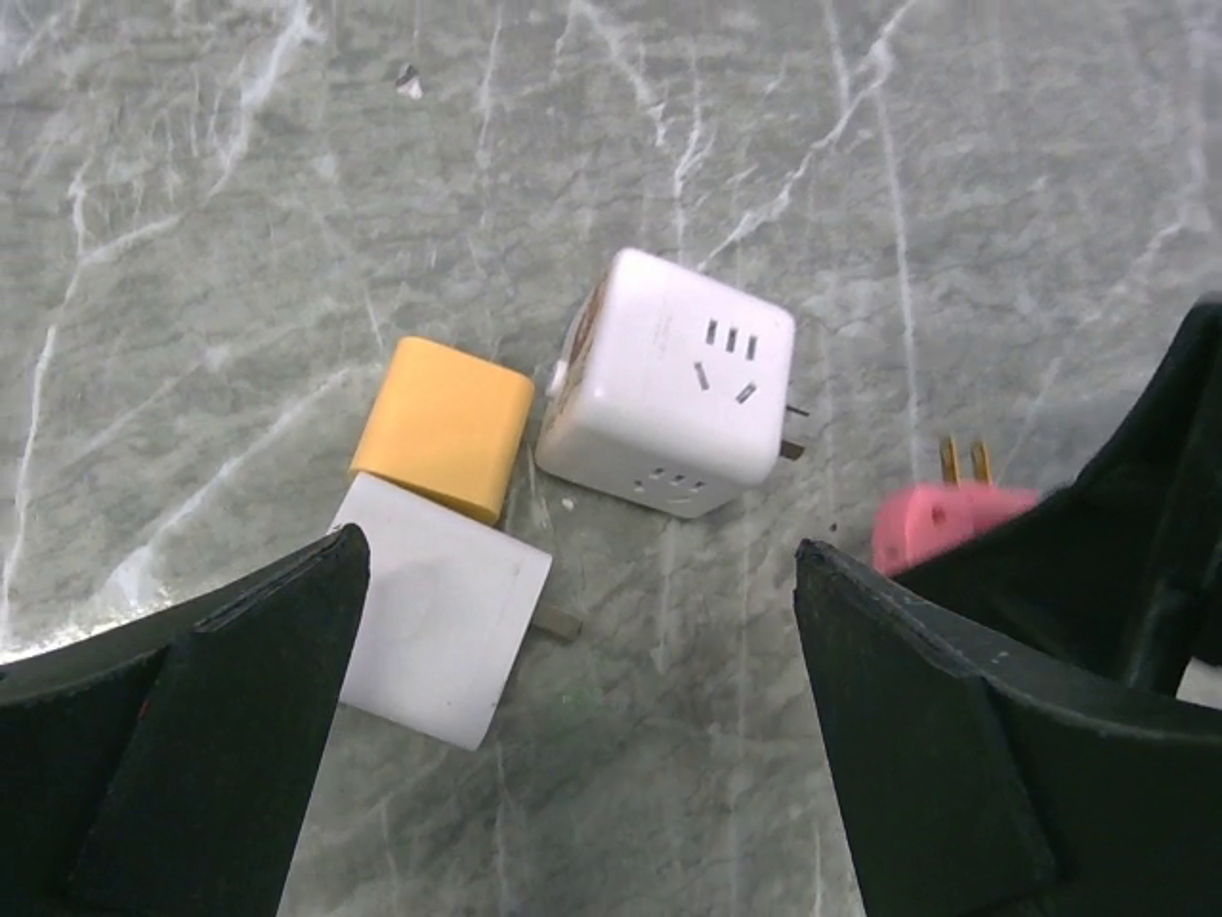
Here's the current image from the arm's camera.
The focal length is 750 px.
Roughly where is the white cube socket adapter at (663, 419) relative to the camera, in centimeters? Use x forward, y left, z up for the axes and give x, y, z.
[19.5, -1.4, 1.1]
